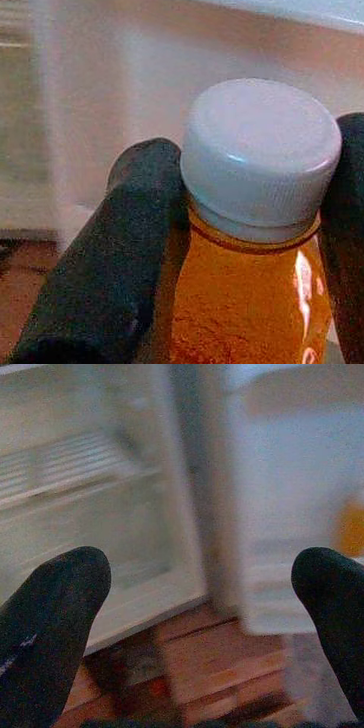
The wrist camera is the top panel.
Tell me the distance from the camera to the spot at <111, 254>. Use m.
0.064

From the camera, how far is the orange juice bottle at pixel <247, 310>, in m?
0.098

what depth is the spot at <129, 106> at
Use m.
0.419

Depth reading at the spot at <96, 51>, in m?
0.365

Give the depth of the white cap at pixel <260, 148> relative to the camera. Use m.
0.077

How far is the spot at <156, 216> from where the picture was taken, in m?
0.071

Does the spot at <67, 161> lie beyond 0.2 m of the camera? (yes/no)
Yes.

